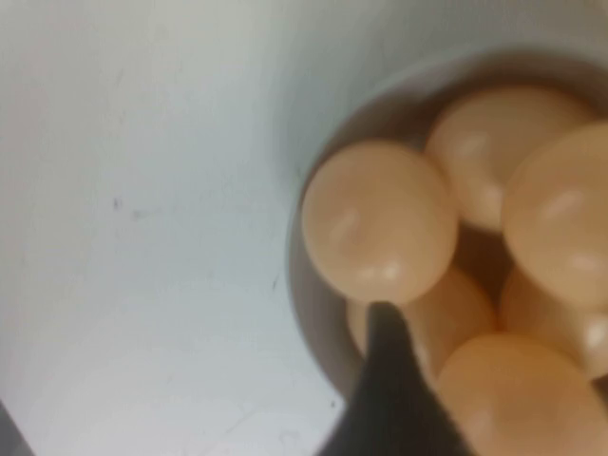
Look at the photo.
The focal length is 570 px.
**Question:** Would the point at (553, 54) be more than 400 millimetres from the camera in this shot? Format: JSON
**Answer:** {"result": false}

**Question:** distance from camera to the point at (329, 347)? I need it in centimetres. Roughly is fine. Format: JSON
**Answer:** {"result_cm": 19}

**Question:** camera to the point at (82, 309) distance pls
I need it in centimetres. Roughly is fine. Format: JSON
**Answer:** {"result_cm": 28}

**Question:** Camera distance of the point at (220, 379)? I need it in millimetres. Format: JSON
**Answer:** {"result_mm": 258}

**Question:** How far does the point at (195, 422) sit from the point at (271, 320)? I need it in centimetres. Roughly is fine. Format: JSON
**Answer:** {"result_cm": 7}

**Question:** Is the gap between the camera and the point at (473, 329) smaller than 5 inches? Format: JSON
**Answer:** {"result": false}

